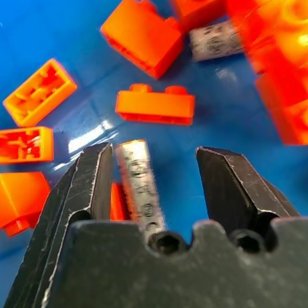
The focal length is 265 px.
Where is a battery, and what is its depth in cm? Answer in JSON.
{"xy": [140, 184], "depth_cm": 10.4}
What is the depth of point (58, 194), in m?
0.073
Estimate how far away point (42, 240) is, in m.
0.062
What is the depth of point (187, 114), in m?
0.102
